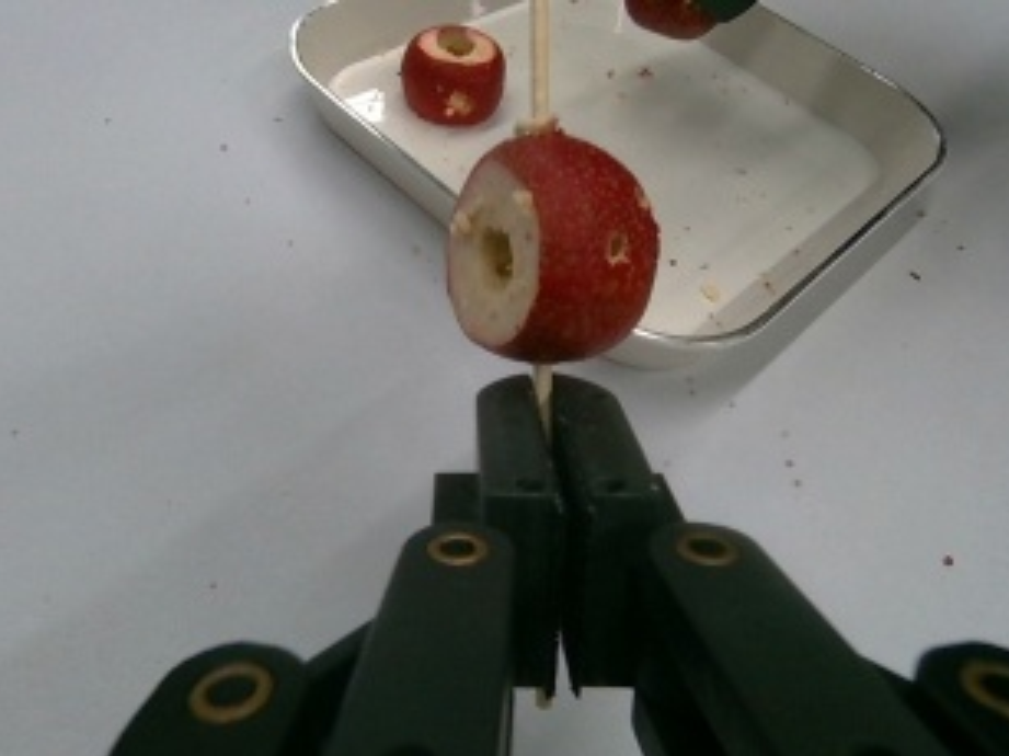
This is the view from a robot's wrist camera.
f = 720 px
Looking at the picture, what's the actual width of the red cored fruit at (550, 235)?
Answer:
2.7 centimeters, roughly.
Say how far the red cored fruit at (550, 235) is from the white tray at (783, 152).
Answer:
I'd say 17.6 centimeters.
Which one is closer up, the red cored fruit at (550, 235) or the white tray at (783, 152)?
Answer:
The red cored fruit, I think.
